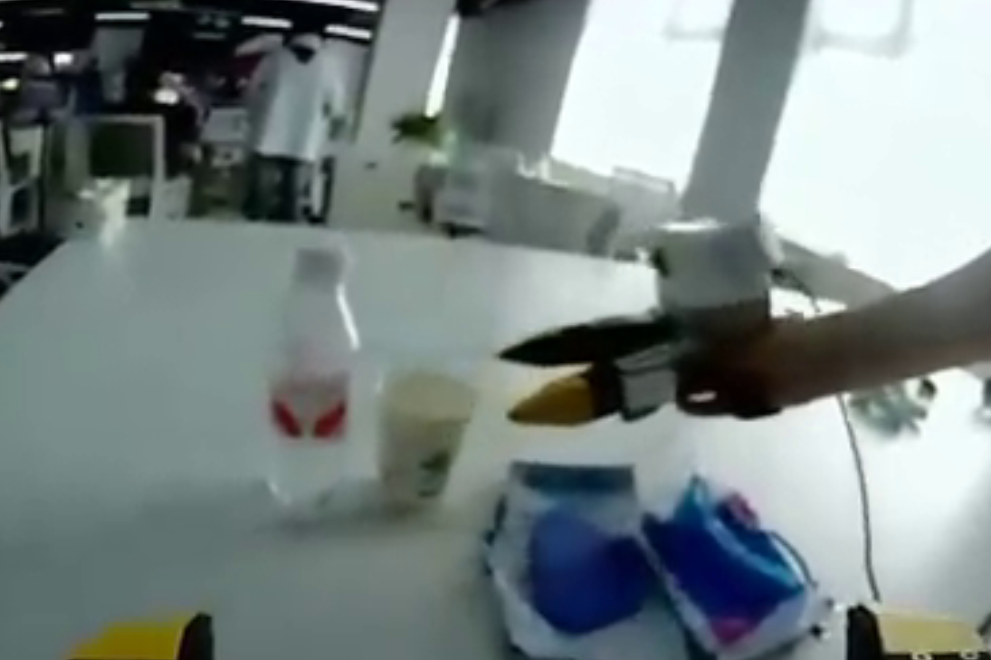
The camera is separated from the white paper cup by 39.3cm.
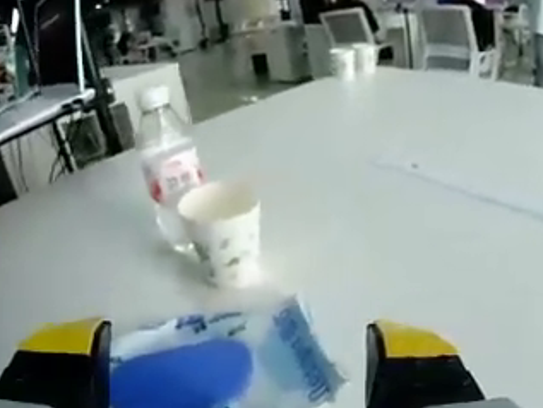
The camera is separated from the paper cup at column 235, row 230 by 28.2cm.
